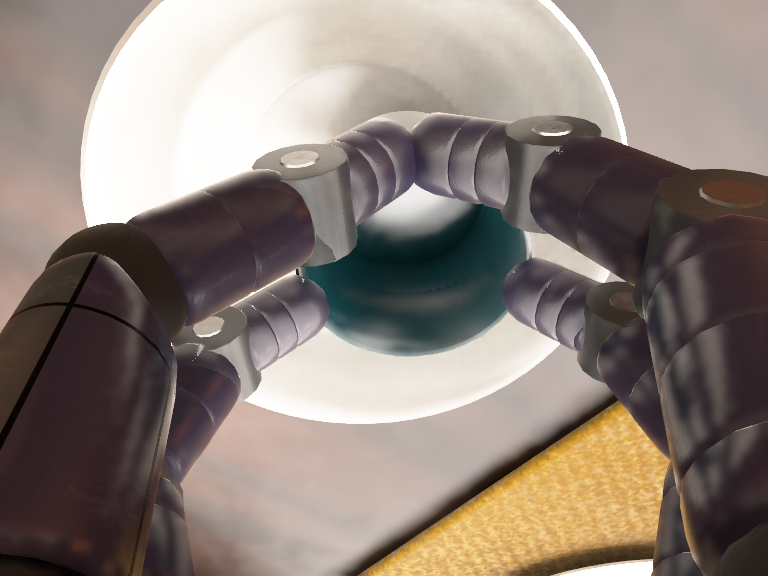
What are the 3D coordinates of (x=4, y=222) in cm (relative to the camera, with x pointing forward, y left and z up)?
(24.6, 16.6, 2.9)

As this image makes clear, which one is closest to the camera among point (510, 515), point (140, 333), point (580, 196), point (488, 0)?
point (140, 333)

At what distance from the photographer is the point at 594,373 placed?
14.3cm

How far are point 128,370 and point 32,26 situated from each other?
19.7 centimetres

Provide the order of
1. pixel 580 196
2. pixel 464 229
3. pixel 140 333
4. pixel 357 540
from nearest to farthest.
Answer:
1. pixel 140 333
2. pixel 580 196
3. pixel 464 229
4. pixel 357 540

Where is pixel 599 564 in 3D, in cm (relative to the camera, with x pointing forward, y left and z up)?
(38.1, -14.6, -18.7)

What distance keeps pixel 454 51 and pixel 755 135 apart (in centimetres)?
13.3

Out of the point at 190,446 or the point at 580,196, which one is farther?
the point at 190,446

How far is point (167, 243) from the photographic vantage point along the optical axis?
0.090 metres

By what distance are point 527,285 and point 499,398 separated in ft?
0.560

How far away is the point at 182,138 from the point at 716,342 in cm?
19.3

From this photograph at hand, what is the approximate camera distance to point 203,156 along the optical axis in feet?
0.708

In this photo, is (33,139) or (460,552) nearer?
(33,139)

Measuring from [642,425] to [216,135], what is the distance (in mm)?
174

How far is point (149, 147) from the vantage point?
0.197 metres

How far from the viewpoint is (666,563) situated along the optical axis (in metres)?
0.089

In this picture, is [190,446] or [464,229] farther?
[464,229]

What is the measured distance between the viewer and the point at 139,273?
8.6 centimetres

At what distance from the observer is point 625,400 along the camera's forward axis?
0.417 ft

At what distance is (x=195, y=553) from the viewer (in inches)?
15.28

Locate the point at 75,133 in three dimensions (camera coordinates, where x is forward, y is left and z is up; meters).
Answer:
(0.225, 0.123, 0.062)

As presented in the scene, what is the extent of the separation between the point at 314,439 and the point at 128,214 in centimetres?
17.8

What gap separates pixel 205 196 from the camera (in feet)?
0.324
